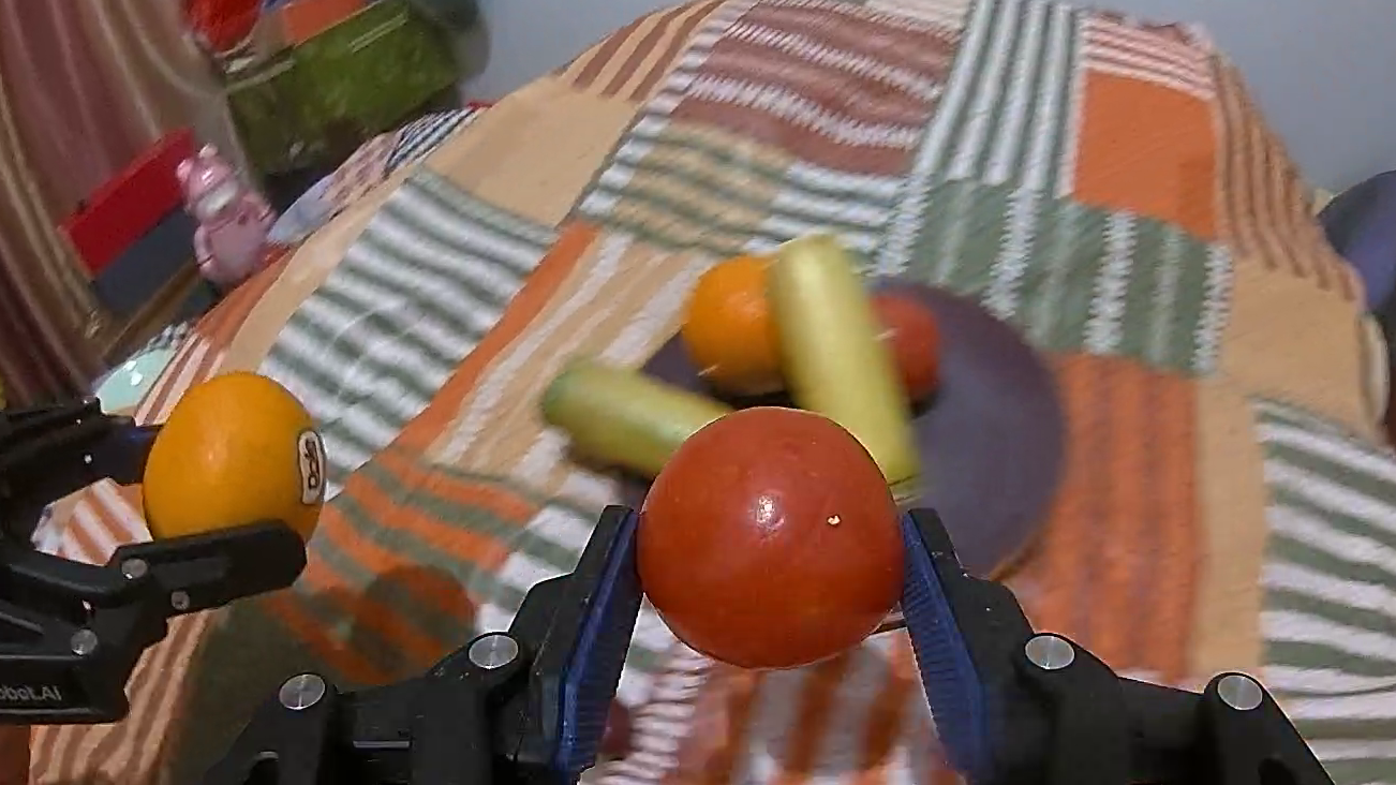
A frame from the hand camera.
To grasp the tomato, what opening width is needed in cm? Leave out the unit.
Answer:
4.5
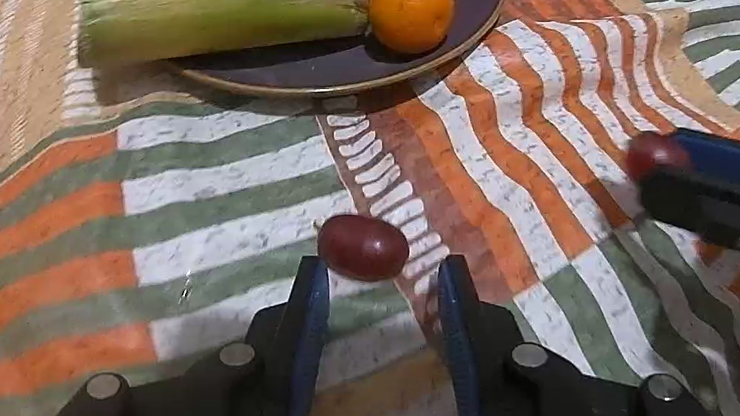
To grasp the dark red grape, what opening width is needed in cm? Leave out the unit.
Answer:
2.8
